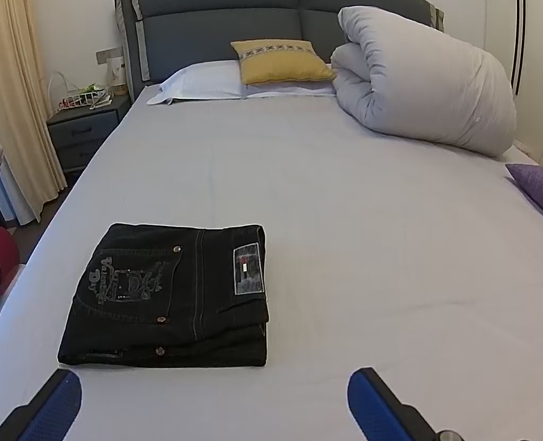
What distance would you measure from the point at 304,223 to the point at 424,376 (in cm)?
34.0

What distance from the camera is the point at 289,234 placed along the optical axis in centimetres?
56.3

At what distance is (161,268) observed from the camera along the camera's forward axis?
42.8cm

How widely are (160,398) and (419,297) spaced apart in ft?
1.267

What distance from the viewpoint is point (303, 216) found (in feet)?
2.019

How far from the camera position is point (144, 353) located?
315 millimetres

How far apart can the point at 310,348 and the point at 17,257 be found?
1.483m

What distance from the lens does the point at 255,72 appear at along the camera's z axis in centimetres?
149.8

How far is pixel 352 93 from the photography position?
1269mm

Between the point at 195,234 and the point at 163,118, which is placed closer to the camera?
the point at 195,234

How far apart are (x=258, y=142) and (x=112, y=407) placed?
818 millimetres

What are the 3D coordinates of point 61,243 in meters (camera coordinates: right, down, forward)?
(-0.408, 0.032, 0.537)

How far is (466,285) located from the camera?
47.1 cm

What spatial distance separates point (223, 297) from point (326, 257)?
0.197 m

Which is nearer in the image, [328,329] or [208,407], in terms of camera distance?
[208,407]

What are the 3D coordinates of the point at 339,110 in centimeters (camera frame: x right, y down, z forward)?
(30.4, -47.9, 132.3)

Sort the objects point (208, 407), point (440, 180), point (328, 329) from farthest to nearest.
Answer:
point (440, 180) → point (328, 329) → point (208, 407)

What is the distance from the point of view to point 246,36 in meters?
1.882

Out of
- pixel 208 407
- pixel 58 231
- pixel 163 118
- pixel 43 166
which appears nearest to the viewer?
pixel 208 407

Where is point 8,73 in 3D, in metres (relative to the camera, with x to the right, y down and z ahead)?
(-1.419, -0.956, 1.264)

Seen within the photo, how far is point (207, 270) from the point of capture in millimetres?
428

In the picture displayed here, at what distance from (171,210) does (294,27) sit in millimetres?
1896

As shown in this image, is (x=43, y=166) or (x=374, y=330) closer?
(x=374, y=330)
